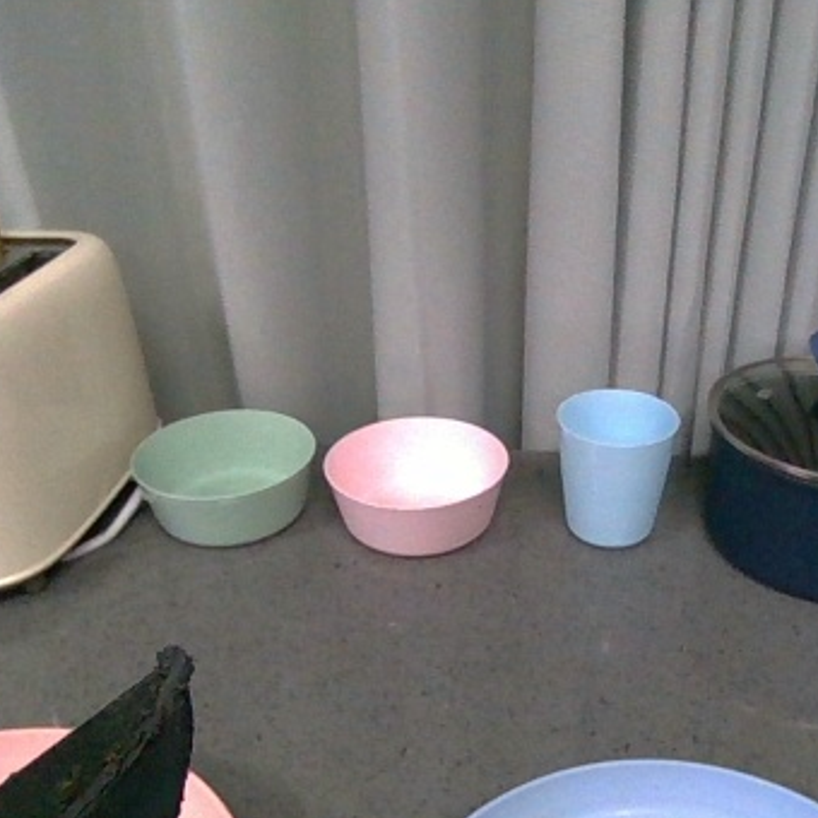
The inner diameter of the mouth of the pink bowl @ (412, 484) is 0.11 meters.
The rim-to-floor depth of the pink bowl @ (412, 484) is 0.04 meters.
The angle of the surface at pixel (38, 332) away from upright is 7°.
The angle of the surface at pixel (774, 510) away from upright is 2°.
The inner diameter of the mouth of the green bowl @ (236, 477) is 0.11 meters.
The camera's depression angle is 27°.
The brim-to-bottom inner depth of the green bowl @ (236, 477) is 0.04 meters.
